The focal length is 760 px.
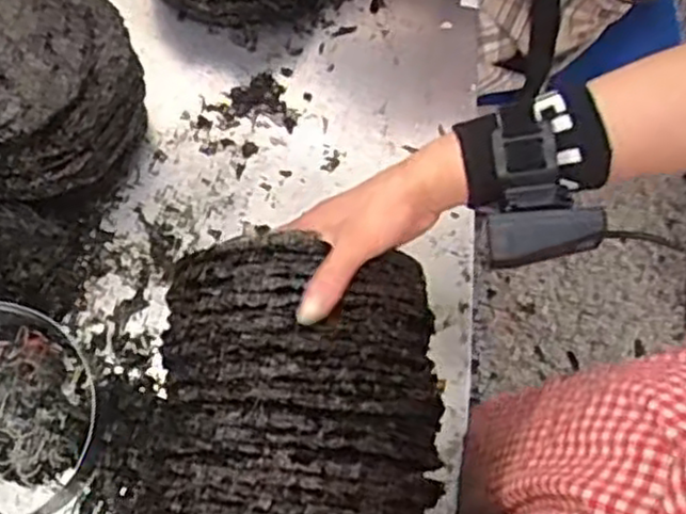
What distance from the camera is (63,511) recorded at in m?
0.64

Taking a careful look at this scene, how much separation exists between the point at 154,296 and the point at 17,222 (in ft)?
0.49

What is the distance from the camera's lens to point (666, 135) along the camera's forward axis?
0.48 metres

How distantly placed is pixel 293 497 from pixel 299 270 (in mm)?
146

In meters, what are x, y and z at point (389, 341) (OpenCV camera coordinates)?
(0.027, 0.056, 0.531)

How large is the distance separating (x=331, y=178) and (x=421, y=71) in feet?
0.53

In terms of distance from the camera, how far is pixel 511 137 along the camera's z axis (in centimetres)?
49.6

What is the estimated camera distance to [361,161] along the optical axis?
78.4cm

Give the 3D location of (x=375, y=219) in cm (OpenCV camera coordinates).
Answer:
(1.7, -2.6, 51.4)

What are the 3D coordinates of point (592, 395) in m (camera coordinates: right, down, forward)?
(0.153, 0.087, 0.531)

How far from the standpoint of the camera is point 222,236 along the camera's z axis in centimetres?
74.1

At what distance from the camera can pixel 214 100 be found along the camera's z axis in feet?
2.59

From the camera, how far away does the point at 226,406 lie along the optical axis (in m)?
0.49

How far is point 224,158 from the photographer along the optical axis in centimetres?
76.9

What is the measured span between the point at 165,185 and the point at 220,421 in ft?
1.08

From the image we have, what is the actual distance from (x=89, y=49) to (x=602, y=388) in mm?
476

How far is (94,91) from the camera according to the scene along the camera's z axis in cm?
62.5
